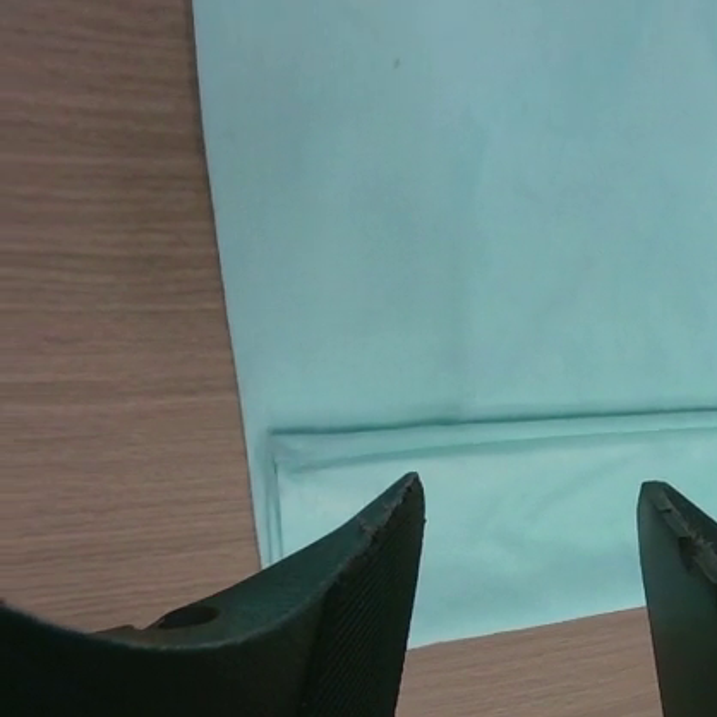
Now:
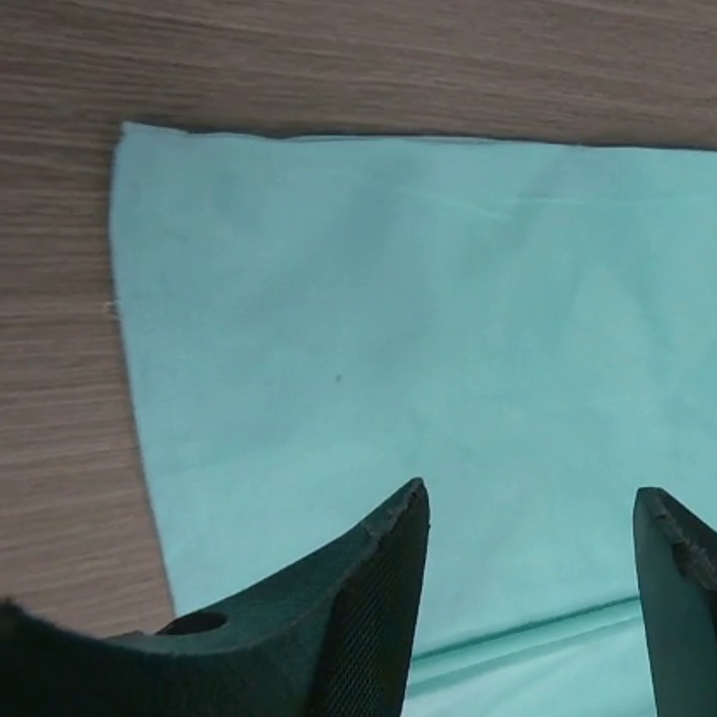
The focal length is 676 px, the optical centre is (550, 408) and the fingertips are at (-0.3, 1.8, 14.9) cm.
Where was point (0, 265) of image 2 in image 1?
out of view
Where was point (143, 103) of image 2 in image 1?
out of view
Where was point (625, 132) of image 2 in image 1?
out of view
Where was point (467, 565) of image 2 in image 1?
[524, 325]
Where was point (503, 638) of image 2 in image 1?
[557, 421]
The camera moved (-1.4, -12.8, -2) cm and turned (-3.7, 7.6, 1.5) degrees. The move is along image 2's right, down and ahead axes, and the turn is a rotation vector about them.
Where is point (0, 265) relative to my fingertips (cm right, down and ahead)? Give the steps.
In image 1: out of view, so can't triangulate
Depth by eye ≈ 19.8 cm
Right of the camera ≈ -16.3 cm
Down from the camera ≈ -4.3 cm
Offset = (right, down, depth) − fingertips = (-16.3, -4.3, 19.8) − (-0.3, 1.8, 14.9) = (-16.0, -6.1, 4.9) cm
Between the fingers? no
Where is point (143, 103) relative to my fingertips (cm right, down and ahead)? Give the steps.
In image 1: out of view, so can't triangulate
Depth by eye ≈ 20.1 cm
Right of the camera ≈ -12.3 cm
Down from the camera ≈ -9.2 cm
Offset = (right, down, depth) − fingertips = (-12.3, -9.2, 20.1) − (-0.3, 1.8, 14.9) = (-12.0, -11.0, 5.2) cm
Between the fingers? no
